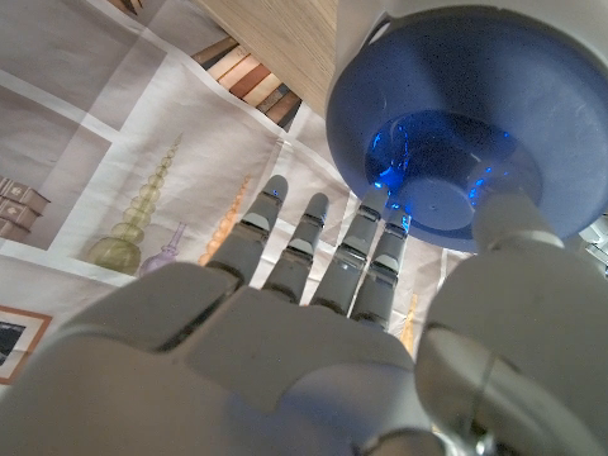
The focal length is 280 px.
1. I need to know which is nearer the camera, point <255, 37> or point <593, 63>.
point <593, 63>
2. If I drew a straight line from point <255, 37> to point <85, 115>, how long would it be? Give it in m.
0.264 meters
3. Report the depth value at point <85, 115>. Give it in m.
0.419 meters
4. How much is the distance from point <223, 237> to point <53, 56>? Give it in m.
0.286 meters
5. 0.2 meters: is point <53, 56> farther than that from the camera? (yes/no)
yes
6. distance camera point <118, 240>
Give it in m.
0.428 meters
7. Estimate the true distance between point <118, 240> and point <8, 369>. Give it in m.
0.165 meters
